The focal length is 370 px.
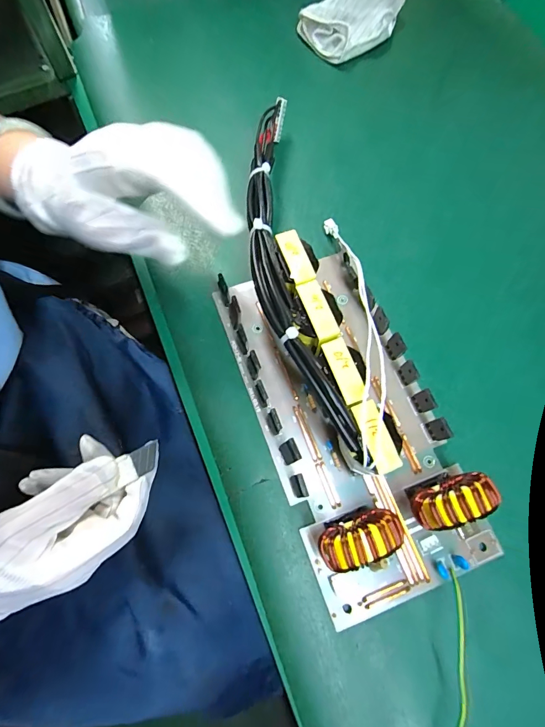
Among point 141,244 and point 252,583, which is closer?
point 141,244

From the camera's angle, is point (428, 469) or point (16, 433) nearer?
point (428, 469)

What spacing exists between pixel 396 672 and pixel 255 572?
0.354 feet

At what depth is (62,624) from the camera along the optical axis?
0.275 m

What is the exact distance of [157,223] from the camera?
231 mm

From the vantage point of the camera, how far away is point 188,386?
29.7 cm

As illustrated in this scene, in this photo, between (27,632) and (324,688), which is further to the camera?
(27,632)

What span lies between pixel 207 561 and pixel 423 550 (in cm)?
16.8

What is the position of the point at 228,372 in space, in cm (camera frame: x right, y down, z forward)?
(-3.6, 0.7, 30.1)

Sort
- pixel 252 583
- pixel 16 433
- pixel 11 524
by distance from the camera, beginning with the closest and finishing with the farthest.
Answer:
pixel 11 524 → pixel 252 583 → pixel 16 433

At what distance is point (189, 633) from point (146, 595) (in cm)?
4.1

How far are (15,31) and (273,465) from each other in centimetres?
61.1

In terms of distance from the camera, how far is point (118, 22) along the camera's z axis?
1.440 feet

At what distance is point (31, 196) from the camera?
25.1 cm

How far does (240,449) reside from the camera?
0.929 ft

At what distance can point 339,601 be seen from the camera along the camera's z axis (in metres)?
0.249

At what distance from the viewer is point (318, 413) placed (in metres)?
0.288

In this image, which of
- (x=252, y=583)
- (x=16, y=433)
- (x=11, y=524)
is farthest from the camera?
(x=16, y=433)

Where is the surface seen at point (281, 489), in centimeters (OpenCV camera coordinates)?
(0.7, 9.3, 27.3)

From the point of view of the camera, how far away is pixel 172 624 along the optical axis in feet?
0.851

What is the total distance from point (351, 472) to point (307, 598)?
8.9 cm

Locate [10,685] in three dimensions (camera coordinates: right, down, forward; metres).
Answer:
(-0.191, 0.235, 0.272)

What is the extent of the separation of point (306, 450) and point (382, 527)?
7.9cm
